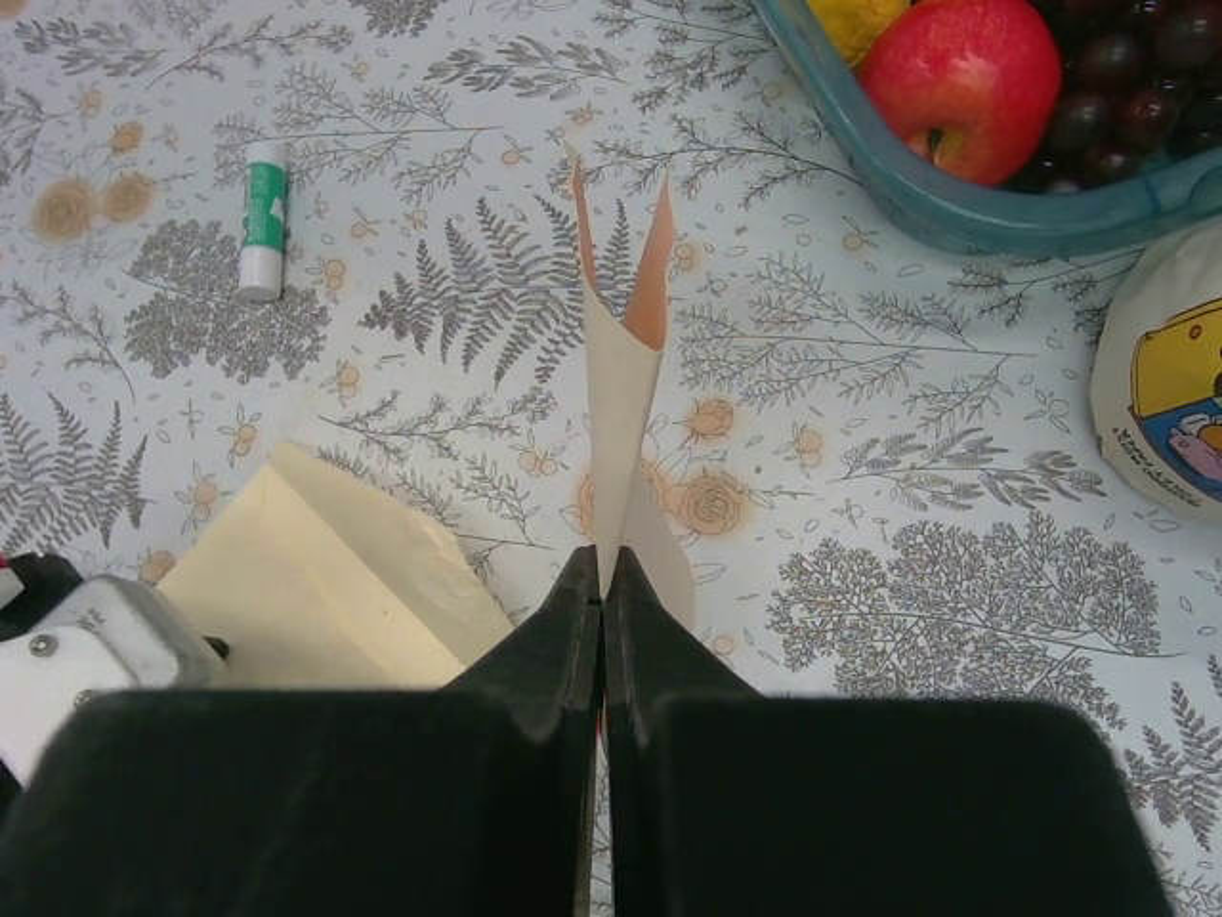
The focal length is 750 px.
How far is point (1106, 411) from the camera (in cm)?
29.4
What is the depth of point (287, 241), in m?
0.397
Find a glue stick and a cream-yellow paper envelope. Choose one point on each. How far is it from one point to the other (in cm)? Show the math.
Glue stick: pixel (260, 262), depth ≈ 37.8 cm
Cream-yellow paper envelope: pixel (333, 587), depth ≈ 35.9 cm
Gap across the image ≈ 16.7 cm
Depth gap = 37.8 - 35.9 = 1.9 cm
Straight-line distance = sqrt(gap across the image^2 + depth gap^2) = sqrt(16.7^2 + 1.9^2) = 16.8 cm
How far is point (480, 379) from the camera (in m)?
0.366
